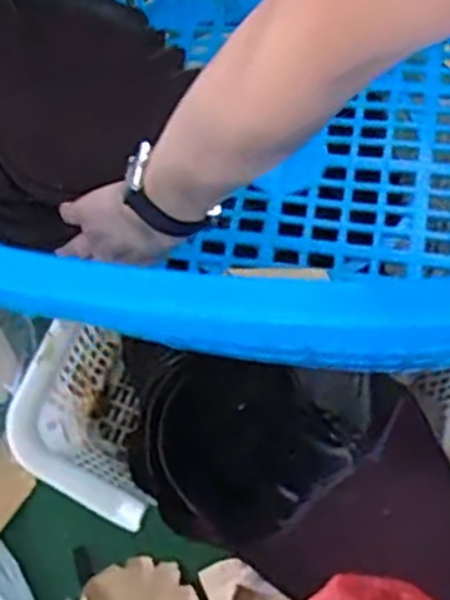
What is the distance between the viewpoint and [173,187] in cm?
43.1

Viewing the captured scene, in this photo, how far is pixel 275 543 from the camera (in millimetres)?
620

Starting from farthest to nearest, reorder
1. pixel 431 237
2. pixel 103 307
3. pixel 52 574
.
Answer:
pixel 52 574 → pixel 431 237 → pixel 103 307

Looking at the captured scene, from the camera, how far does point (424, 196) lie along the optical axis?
63.1 centimetres

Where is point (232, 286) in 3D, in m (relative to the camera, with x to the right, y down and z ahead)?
(0.003, -0.006, 0.309)

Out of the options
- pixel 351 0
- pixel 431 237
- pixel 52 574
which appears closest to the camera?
pixel 351 0

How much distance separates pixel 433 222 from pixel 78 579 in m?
0.430

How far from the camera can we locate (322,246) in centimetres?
62.9

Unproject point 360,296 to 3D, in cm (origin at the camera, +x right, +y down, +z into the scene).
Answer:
(5.1, -0.2, 30.1)

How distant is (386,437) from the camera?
665mm

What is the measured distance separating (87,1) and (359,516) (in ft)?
1.637

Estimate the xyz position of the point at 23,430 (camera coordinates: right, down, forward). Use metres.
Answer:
(-0.160, 0.103, 0.629)

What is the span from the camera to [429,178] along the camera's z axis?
24.96 inches

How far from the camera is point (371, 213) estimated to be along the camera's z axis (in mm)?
635

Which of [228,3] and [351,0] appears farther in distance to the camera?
[228,3]

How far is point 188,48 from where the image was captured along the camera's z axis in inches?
28.33

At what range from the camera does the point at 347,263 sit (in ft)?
2.043

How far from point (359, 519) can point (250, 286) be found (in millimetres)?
379

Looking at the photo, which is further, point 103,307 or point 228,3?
point 228,3

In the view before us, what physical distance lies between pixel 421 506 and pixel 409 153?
0.275 metres

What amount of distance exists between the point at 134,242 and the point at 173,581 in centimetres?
35.2

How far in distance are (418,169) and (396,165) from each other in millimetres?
17

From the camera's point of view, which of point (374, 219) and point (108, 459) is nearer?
point (374, 219)
